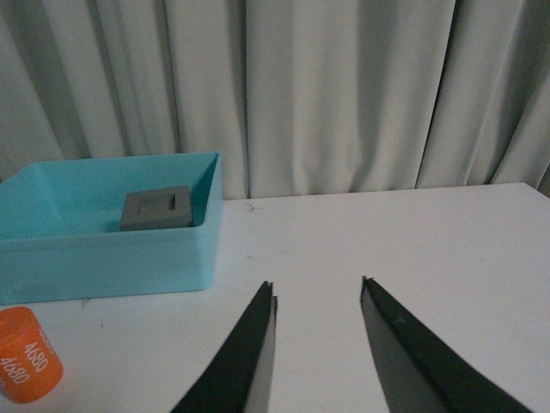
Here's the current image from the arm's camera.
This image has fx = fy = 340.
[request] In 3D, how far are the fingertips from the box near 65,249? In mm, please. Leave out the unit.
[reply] 377
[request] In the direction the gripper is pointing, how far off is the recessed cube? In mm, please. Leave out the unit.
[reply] 328
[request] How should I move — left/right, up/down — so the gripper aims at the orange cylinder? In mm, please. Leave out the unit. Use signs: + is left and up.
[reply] (228, -207)
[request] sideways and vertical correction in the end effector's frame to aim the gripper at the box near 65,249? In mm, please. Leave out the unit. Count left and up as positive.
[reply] (247, -162)
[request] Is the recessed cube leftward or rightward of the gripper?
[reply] left
